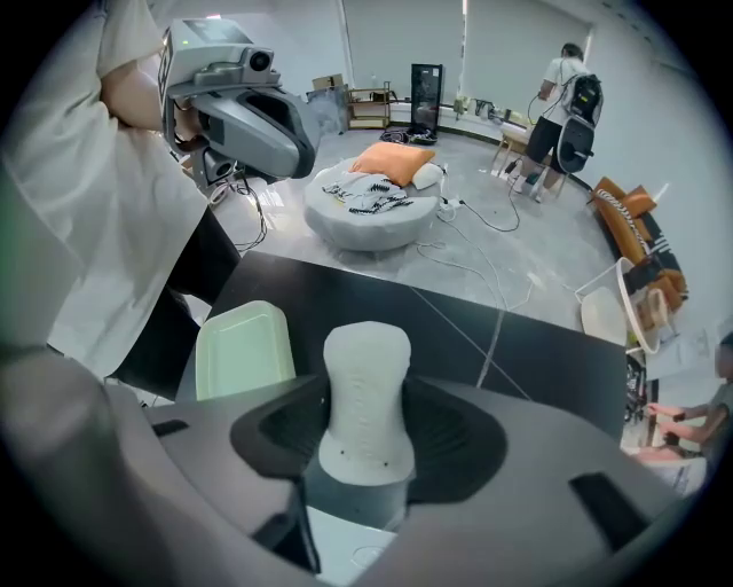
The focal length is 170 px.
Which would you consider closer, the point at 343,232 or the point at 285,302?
the point at 285,302

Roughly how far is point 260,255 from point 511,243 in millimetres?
1471

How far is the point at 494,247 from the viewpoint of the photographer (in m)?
1.017

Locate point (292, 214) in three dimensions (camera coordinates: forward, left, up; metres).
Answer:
(1.372, 0.636, 0.641)

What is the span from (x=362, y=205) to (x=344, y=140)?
2.077 meters

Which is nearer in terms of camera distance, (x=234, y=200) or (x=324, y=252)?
(x=324, y=252)

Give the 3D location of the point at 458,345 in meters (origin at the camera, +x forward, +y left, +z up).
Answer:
(0.114, -0.068, -0.042)

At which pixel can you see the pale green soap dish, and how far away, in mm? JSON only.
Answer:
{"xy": [244, 350], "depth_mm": 109}

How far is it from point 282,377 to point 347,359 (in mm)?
45

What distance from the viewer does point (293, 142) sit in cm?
8.7

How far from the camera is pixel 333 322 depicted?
13.3 cm

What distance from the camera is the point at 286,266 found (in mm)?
162

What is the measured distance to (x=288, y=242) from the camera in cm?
122.4

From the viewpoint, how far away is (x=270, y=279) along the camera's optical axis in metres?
0.158

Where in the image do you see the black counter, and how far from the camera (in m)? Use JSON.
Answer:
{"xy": [481, 331], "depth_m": 0.116}

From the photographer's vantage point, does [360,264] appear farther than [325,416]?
Yes

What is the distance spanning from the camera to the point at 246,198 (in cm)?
167.3

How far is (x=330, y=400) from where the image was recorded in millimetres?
97

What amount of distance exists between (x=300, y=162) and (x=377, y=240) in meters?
0.862
